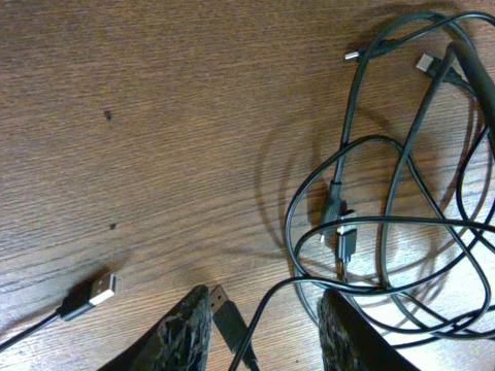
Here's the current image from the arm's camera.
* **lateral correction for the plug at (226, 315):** left
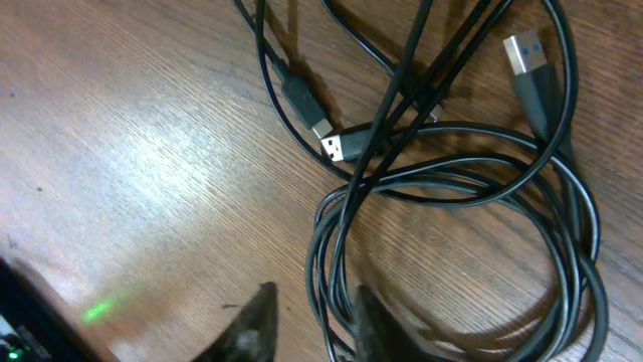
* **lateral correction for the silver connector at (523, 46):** right
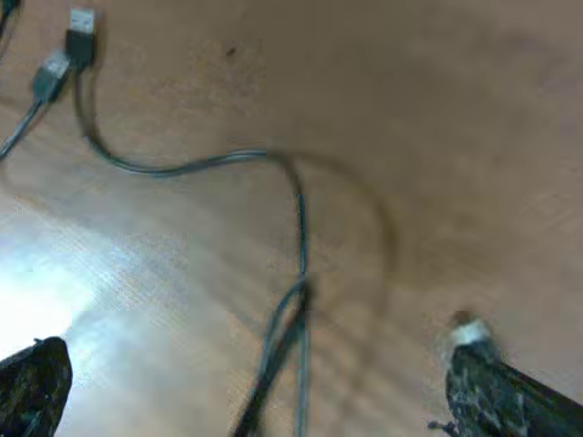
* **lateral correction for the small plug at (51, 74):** left
